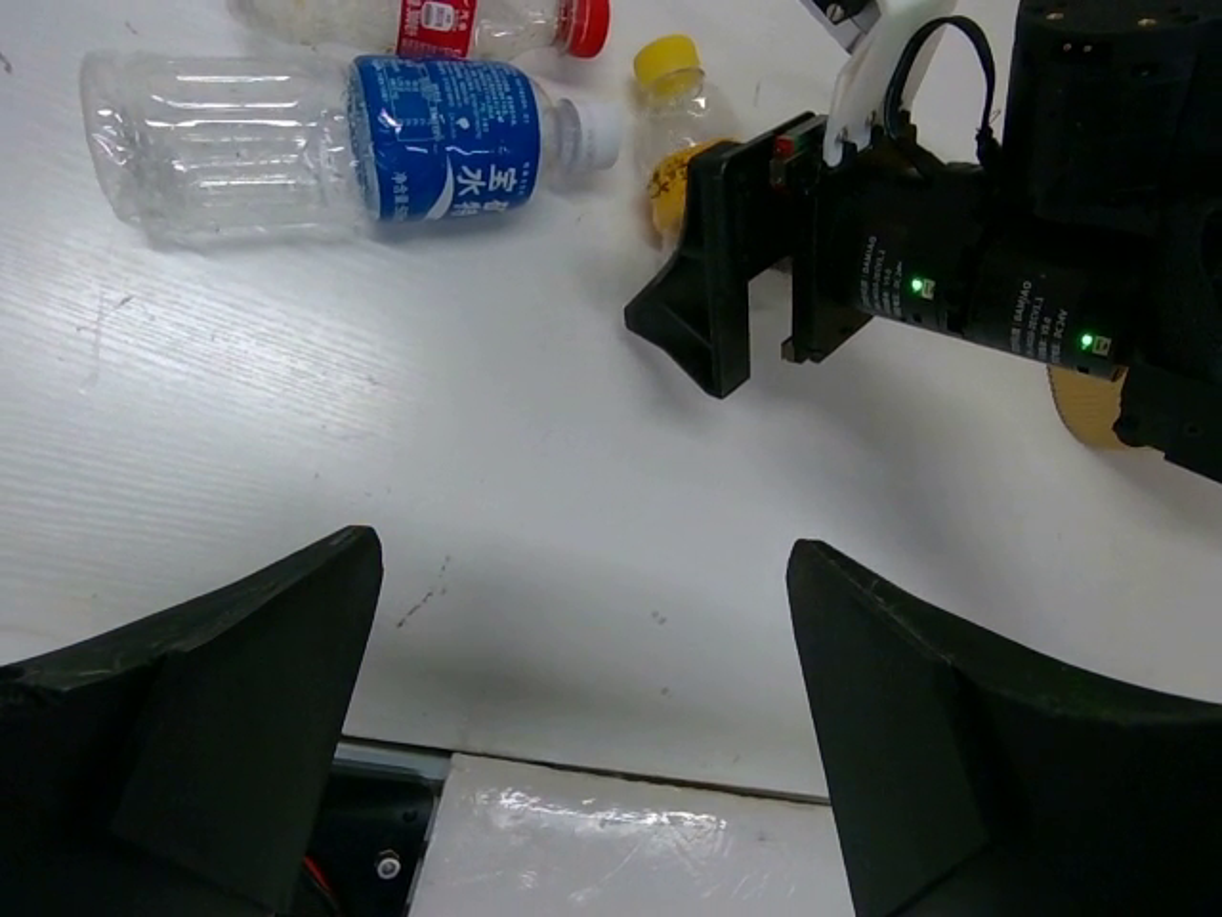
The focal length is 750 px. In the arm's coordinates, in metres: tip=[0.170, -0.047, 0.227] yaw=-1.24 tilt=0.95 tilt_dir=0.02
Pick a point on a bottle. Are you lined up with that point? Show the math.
Bottle: at (298, 144)
Going straight down, the gripper lands at: (419, 502)
Offset right in the picture: about -0.054 m
Offset up in the picture: about 0.160 m
Picture right, in the arm's axes = (cos(yaw), sin(yaw)) = (cos(-1.24), sin(-1.24)) = (0.325, -0.946)
Picture up, in the arm's axes = (-sin(yaw), cos(yaw)) = (0.946, 0.325)
Move = offset right * picture right + offset up * picture up = -0.054 * (0.325, -0.946) + 0.160 * (0.946, 0.325) = (0.134, 0.103) m
New position = tip + move = (0.170, -0.047) + (0.134, 0.103) = (0.304, 0.056) m
Length of the move = sqrt(0.134^2 + 0.103^2) = 0.169 m
Lined up (within 0.02 m)? 0.169 >= 0.02, so no
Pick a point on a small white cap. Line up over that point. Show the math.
Small white cap: at (592, 125)
Going straight down, the gripper lands at: (419, 502)
Offset right in the picture: about 0.068 m
Offset up in the picture: about 0.169 m
Picture right, in the arm's axes = (cos(yaw), sin(yaw)) = (cos(-1.24), sin(-1.24)) = (0.325, -0.946)
Picture up, in the arm's axes = (-sin(yaw), cos(yaw)) = (0.946, 0.325)
Move = offset right * picture right + offset up * picture up = 0.068 * (0.325, -0.946) + 0.169 * (0.946, 0.325) = (0.182, -0.009) m
New position = tip + move = (0.170, -0.047) + (0.182, -0.009) = (0.352, -0.056) m
Length of the move = sqrt(0.182^2 + (-0.009)^2) = 0.182 m
Lined up before moving (within 0.02 m)? 0.182 >= 0.02, so no
